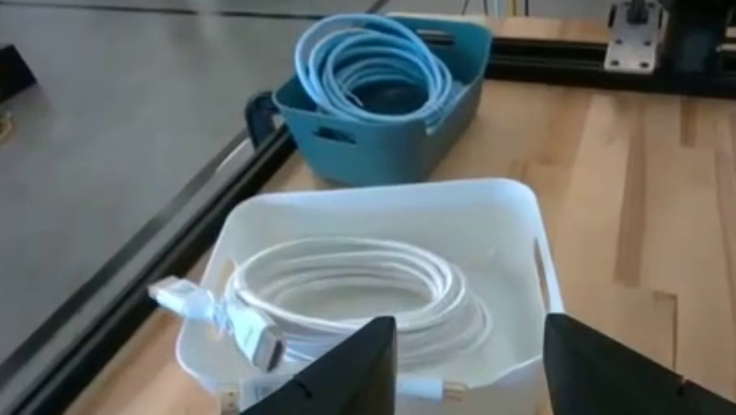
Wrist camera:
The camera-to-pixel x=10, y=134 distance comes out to one hundred fourteen inches.
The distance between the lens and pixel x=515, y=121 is twenty-one inches.
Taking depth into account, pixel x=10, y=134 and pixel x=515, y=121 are one hundred twenty-two inches apart.
